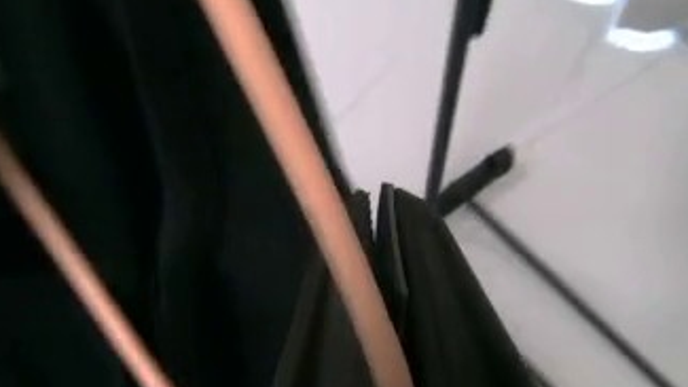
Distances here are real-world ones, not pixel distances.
<question>What's the straight distance from point [487, 187] over to point [640, 204]?</question>
<answer>About 28 cm.</answer>
<question>What is the depth value of point [468, 20]?</question>
<answer>83 cm, roughly.</answer>
<question>depth of point [644, 187]</question>
<answer>Estimated at 129 cm.</answer>
<question>Which of point [640, 204] and point [670, 28] is at the front, depth-wise?</question>
<answer>point [640, 204]</answer>
<question>How far away from the viewer does point [487, 187] sit?</question>
<answer>Somewhere near 130 cm.</answer>
<question>What's the range from the camera to point [640, 62]?</question>
<answer>It's about 144 cm away.</answer>
<question>How far does point [339, 62] lie from the point of view of this shot?</question>
<answer>About 146 cm from the camera.</answer>
